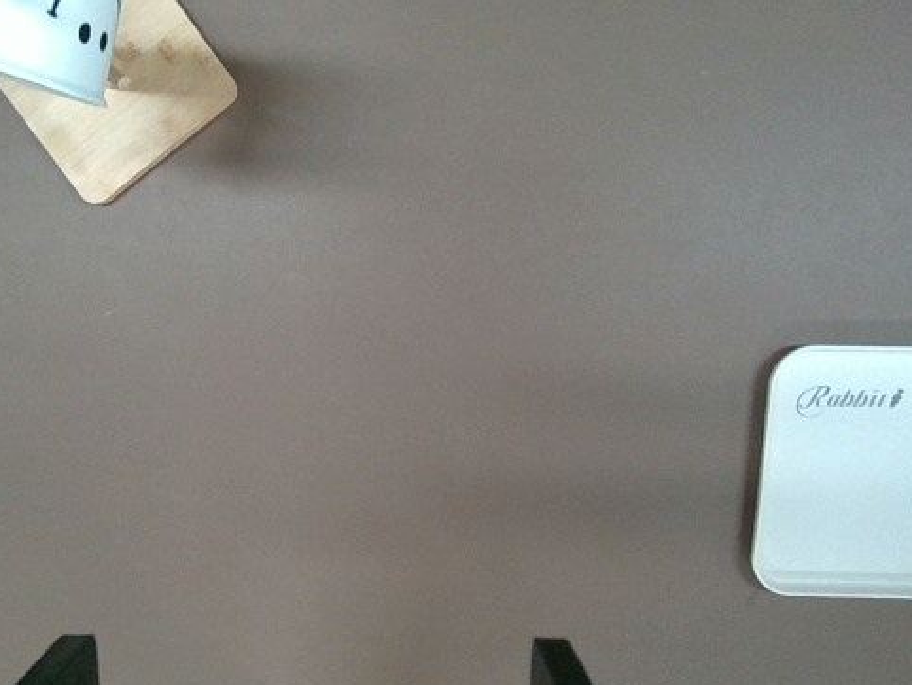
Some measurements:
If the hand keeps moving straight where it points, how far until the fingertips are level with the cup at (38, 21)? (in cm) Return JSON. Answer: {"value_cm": 18}
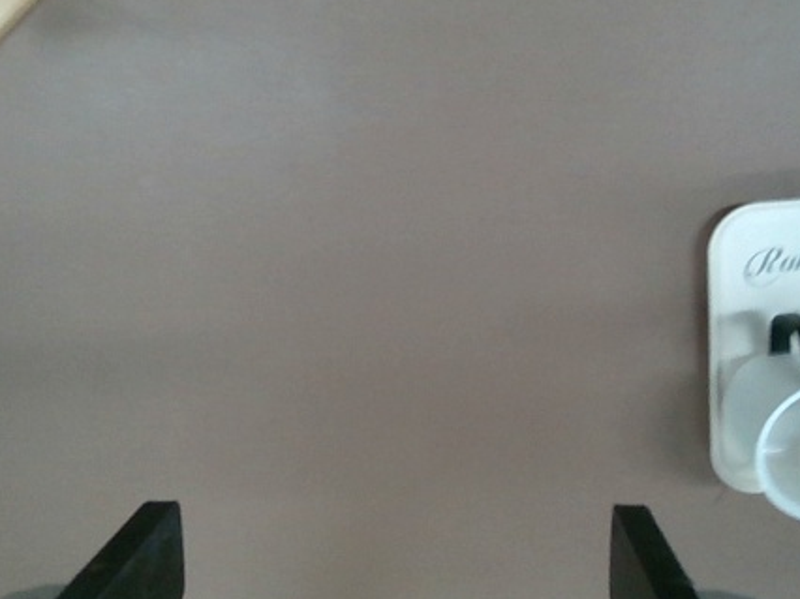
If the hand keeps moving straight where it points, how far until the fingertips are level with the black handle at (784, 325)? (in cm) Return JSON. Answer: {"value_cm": 34}
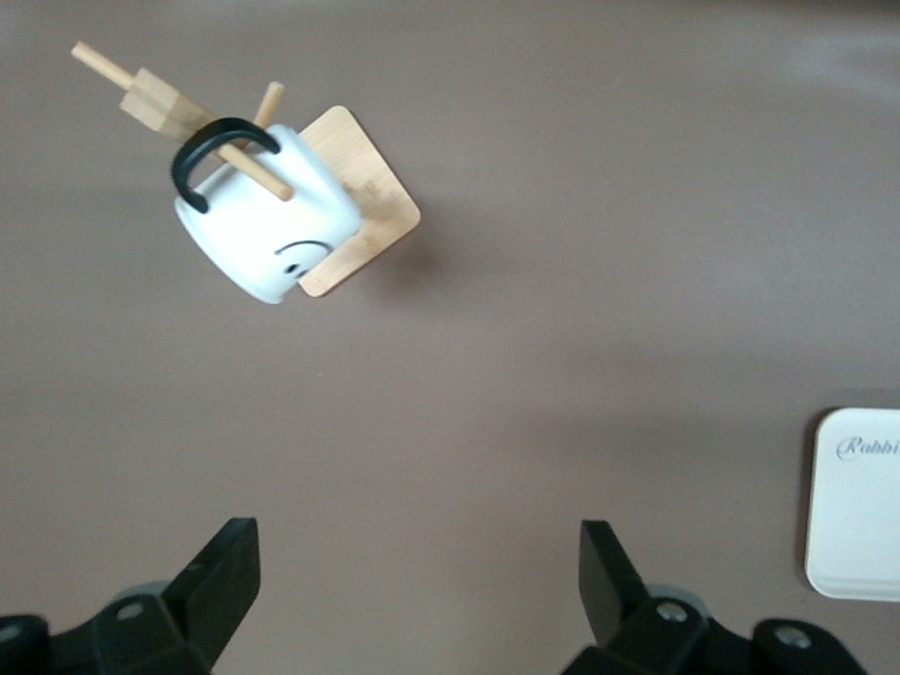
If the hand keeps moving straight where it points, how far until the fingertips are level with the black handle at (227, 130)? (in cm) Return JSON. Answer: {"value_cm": 15}
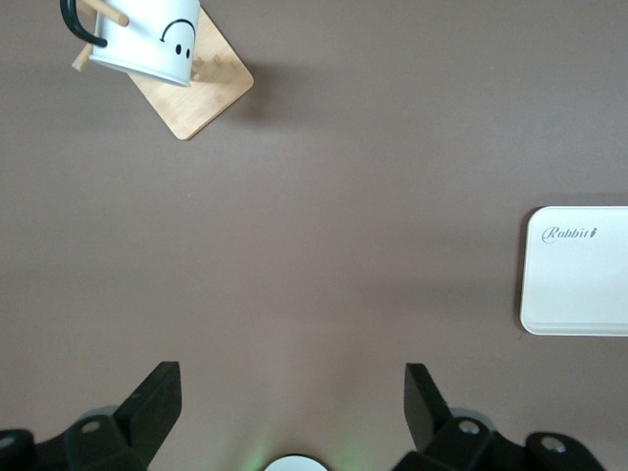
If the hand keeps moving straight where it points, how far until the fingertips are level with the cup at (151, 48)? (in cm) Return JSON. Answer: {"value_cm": 19}
